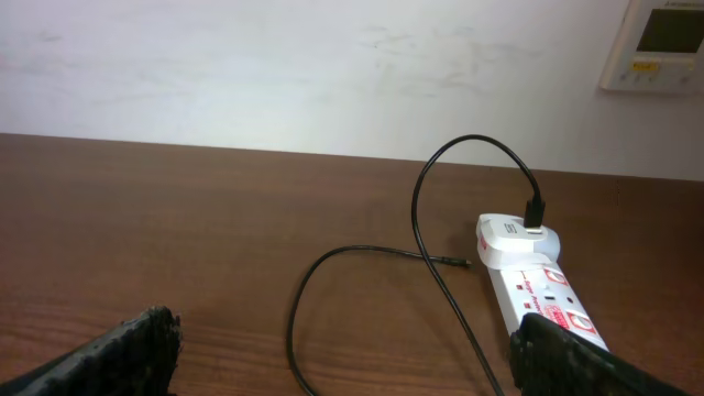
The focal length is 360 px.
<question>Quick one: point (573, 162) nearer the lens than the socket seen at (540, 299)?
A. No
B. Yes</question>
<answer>A</answer>
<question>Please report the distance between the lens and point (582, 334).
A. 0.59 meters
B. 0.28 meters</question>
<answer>B</answer>
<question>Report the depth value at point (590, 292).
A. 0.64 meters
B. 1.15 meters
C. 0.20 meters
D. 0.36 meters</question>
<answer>D</answer>
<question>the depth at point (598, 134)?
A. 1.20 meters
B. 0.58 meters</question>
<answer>B</answer>
